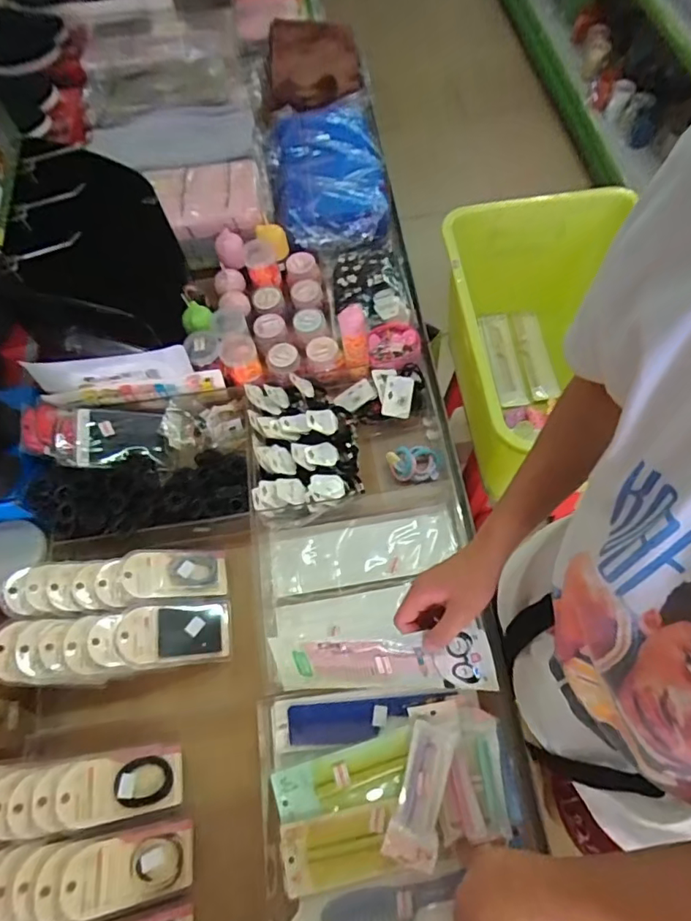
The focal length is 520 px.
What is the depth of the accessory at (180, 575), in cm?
73.7
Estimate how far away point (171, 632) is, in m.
0.692
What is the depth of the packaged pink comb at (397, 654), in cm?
58.7
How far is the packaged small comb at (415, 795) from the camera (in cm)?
61.2
